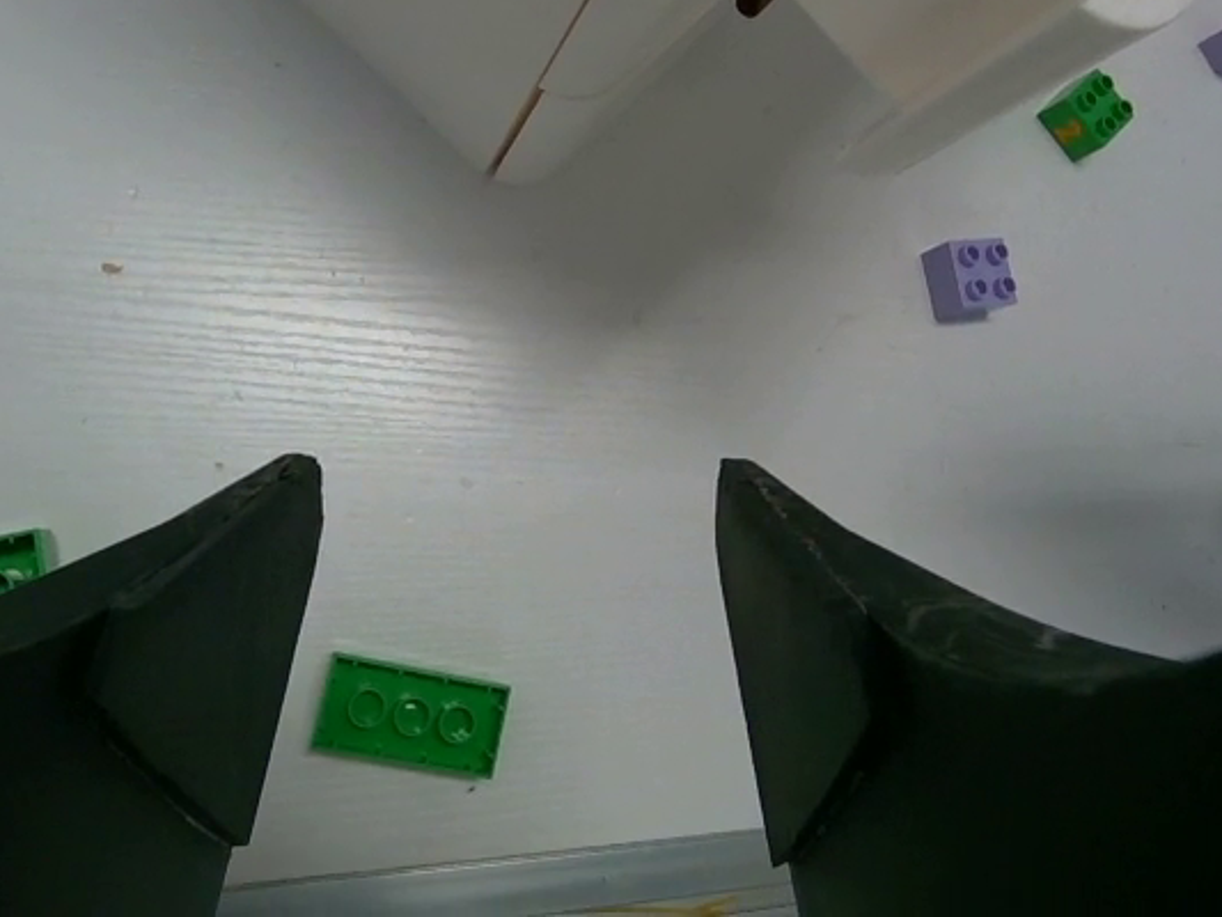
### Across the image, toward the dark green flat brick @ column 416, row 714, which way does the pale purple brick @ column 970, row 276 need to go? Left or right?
left

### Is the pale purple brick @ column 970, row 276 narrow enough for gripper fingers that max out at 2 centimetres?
No

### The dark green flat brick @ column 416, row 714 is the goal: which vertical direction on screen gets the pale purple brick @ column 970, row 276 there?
down

